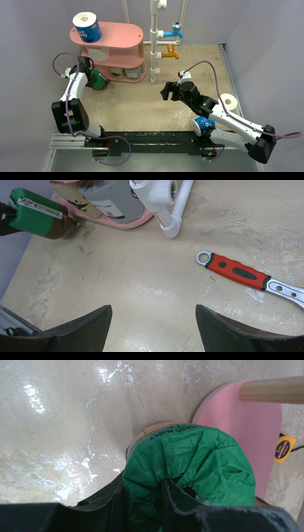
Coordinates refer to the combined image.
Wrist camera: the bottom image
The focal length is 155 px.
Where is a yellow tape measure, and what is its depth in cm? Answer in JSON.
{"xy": [285, 449], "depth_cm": 31.3}
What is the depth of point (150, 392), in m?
0.229
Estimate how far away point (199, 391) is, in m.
0.249
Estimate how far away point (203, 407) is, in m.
0.231
